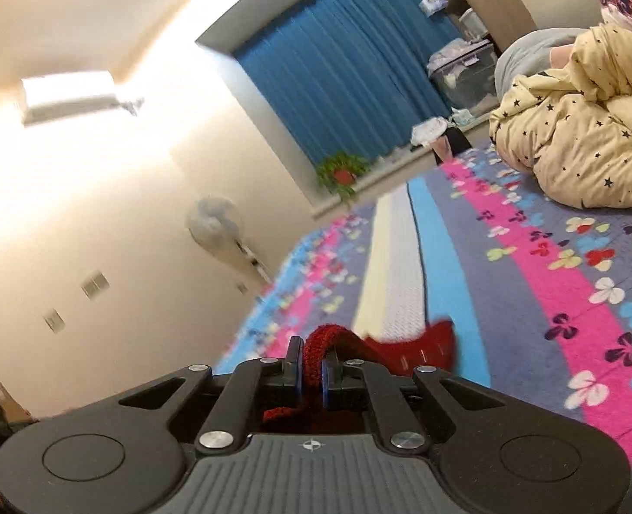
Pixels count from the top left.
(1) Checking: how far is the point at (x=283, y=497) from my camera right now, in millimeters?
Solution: Approximately 41 mm.
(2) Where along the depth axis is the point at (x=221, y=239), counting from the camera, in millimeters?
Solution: Around 2416 mm.
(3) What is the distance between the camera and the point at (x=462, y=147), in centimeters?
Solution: 196.2 cm or so.
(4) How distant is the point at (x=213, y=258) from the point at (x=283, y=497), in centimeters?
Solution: I get 258.7 cm.
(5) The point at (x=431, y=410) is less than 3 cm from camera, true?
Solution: No
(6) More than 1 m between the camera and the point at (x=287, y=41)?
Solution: Yes
